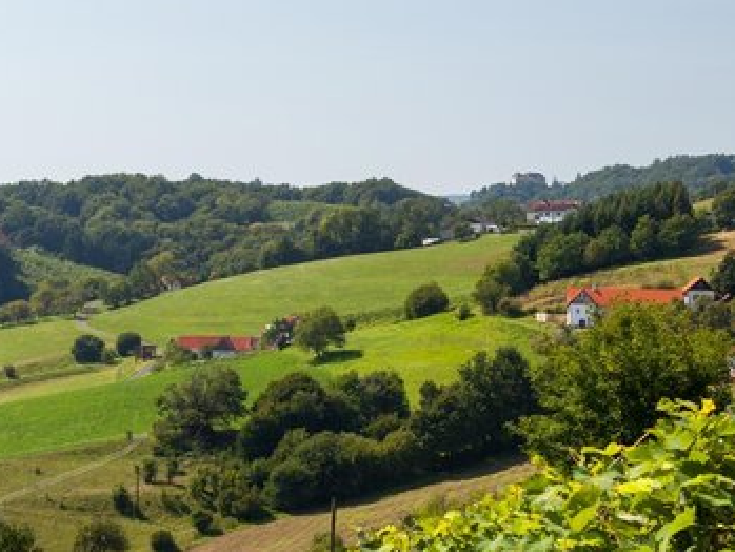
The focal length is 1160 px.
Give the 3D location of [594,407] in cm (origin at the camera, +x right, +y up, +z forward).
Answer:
(719, -433, 4017)

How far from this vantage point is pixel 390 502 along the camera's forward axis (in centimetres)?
7618

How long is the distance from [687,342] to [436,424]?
42.9 metres

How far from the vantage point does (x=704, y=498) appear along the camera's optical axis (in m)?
3.37

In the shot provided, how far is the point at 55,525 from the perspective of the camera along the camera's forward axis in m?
75.1

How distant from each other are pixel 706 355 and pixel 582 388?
3996mm

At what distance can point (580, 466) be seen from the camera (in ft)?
14.6

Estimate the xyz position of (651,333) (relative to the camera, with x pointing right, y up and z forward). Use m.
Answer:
(9.12, -1.93, 40.95)

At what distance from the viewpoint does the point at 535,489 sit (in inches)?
183

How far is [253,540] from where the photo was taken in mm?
75119

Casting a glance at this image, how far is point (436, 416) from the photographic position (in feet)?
269

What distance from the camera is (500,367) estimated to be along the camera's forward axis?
273 ft

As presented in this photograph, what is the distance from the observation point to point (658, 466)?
3786mm

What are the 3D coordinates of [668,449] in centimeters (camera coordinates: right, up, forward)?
(90, -54, 385)
